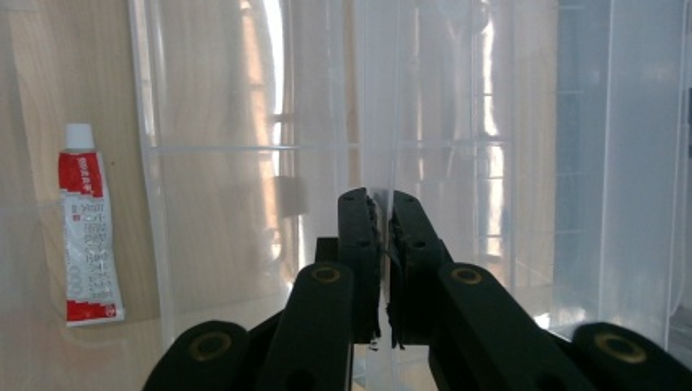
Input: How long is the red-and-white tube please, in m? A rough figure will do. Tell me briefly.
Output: About 0.13 metres, I think.
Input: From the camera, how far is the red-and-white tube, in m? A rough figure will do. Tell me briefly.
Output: The camera is 0.24 metres from the red-and-white tube.
